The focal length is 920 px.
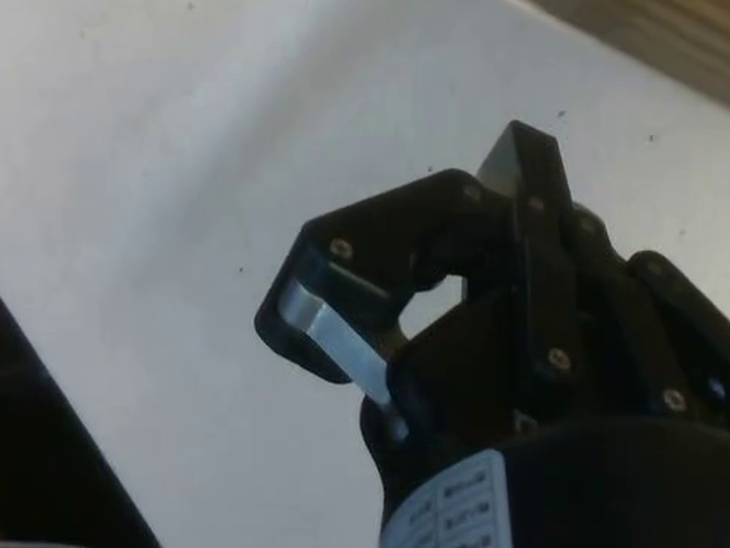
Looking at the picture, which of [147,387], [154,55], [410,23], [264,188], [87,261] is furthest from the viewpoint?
[147,387]

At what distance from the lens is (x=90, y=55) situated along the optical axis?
47.4cm

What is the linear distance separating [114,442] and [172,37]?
0.326 metres

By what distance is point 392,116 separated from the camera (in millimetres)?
462

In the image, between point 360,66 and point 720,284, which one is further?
point 720,284

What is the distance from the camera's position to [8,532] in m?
0.886

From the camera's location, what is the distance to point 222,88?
1.545 feet

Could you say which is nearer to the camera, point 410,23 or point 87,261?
point 410,23

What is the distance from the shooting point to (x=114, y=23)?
1.511ft

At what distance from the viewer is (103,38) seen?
467mm

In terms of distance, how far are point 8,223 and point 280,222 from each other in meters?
0.166

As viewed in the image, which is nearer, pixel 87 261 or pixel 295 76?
pixel 295 76

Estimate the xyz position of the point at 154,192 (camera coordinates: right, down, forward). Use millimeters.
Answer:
(-117, -45, 521)

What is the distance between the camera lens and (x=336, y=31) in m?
0.439

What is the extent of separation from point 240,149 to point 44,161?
0.115m

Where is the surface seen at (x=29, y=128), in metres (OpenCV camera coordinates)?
(-0.180, -0.078, 0.510)

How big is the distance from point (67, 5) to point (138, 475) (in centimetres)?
36.2

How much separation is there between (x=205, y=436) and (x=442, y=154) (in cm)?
29.1

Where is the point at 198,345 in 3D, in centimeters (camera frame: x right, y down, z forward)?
(-10.6, 4.5, 59.1)

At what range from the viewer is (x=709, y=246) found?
47.5 centimetres

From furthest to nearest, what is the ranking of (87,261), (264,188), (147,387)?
(147,387) > (87,261) > (264,188)

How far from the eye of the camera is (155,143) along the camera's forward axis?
50.0 cm

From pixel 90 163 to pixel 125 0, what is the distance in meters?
0.102
